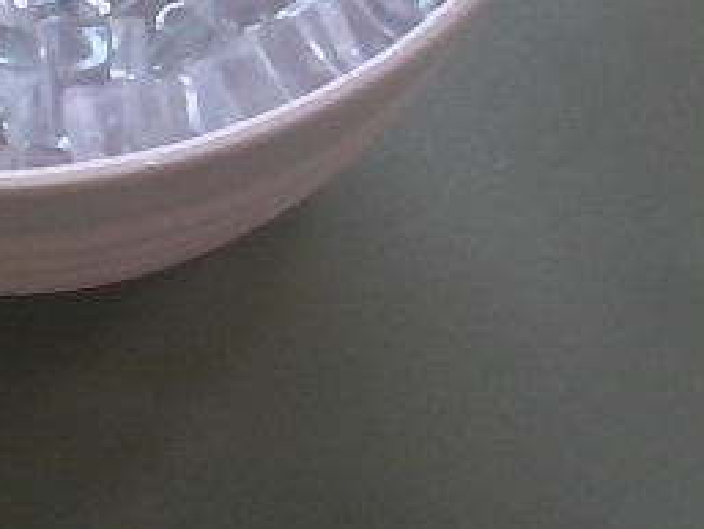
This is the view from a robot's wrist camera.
Question: Does the point at (1,226) fall at a range of less than 0.3 metres from the camera?
Answer: Yes

Question: How far away from the viewer does the point at (661,385) sit? Answer in a sentence.
Answer: The distance from the camera to the point at (661,385) is 0.279 metres.

Question: Compared with the point at (53,502), is the point at (464,201) closer to the camera?
Answer: No

Question: How far from the point at (661,385) is the point at (349,45)? Answer in a sentence.
Answer: A string stretched from the point at (349,45) to the point at (661,385) would measure 0.112 metres.

Question: How far is the point at (275,467) located from the point at (297,212)? Answer in a sentence.
Answer: The distance separating the point at (275,467) and the point at (297,212) is roughly 0.059 metres.

Question: What's the camera's distance to the point at (297,212)? Answer in a sentence.
Answer: The picture puts the point at (297,212) at a depth of 0.285 metres.

Question: ok so the point at (349,45) and the point at (275,467), which one is further away from the camera in this shot
Answer in a sentence.
Answer: Between the point at (349,45) and the point at (275,467), the greater distance from the camera belongs to the point at (275,467).

